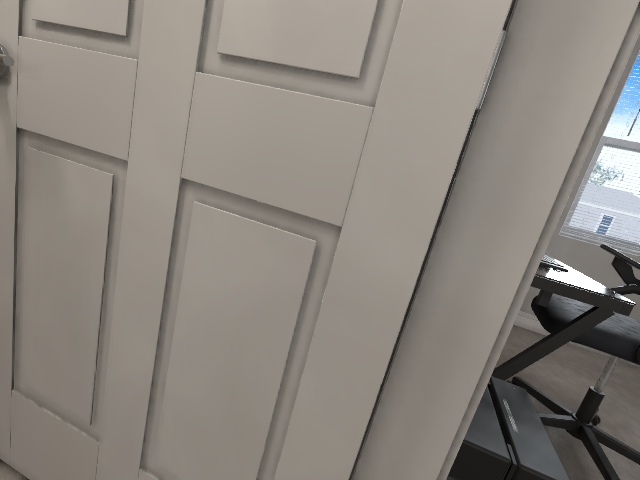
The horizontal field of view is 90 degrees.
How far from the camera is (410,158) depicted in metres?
0.402

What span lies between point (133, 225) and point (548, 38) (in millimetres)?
655

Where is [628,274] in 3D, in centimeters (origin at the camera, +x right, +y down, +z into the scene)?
(142.8, 16.0, 148.6)

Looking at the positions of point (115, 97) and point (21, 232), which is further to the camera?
point (21, 232)

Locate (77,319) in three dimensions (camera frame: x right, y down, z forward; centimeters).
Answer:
(-48.5, 15.9, 64.3)

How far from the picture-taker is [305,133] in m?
0.439

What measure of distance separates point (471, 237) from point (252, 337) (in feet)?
1.191

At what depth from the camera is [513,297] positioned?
0.432 metres

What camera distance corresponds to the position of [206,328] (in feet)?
1.788

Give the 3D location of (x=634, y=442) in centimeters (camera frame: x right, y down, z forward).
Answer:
(152.4, 98.1, 155.6)

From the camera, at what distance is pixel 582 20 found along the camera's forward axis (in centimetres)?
36.6

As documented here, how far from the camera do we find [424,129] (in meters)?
0.392

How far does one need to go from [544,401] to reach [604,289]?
762 mm

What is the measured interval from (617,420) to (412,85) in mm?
2280

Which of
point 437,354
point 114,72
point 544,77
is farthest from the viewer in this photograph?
point 114,72

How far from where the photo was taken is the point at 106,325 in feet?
2.056

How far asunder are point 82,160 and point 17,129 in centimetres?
16.7

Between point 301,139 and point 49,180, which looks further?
point 49,180

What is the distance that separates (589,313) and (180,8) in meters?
1.338

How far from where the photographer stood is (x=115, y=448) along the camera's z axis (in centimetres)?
66.6

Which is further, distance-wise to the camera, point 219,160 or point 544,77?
point 219,160

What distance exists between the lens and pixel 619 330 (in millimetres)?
1194

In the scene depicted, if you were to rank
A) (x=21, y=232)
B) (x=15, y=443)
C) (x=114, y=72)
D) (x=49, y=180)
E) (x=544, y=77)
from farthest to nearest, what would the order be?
(x=15, y=443), (x=21, y=232), (x=49, y=180), (x=114, y=72), (x=544, y=77)
